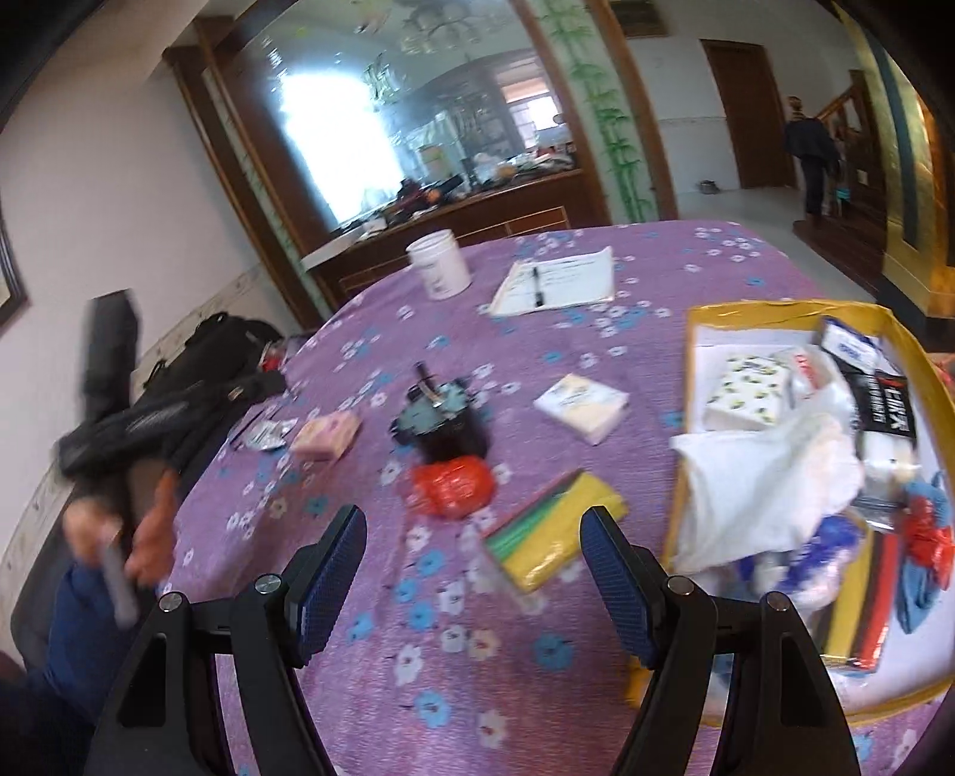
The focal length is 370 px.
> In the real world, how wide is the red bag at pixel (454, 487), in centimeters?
About 5.7 centimeters.
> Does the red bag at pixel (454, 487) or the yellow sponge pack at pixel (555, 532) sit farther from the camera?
That's the red bag.
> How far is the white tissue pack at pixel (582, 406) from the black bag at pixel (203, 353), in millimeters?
Somewhere around 1511 millimeters.
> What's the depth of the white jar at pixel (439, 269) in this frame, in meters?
That's 0.587 meters.
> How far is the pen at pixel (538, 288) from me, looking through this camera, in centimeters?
Somewhere near 50.8 centimeters.
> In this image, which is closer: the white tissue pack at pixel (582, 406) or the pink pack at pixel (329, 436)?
The nearer one is the white tissue pack.
